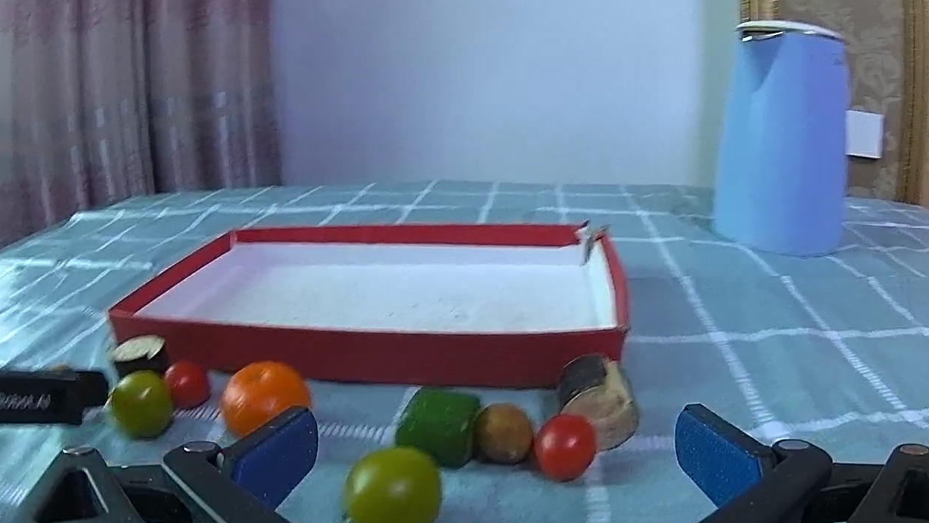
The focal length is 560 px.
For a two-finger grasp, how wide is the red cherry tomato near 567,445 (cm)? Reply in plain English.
For the red cherry tomato near 567,445, the width is 2.5 cm.
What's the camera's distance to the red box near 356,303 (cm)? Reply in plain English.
The red box near 356,303 lies at roughly 38.7 cm from the camera.
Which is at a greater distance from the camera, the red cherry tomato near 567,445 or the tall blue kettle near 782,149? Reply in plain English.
Of the pair the red cherry tomato near 567,445 and the tall blue kettle near 782,149, the one farther out is the tall blue kettle.
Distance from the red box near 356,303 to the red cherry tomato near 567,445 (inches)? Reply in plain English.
The vector from the red cherry tomato near 567,445 to the red box near 356,303 has a length of 8.8 in.
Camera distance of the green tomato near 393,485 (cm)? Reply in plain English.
Measured from the camera, the green tomato near 393,485 is 16.9 cm away.
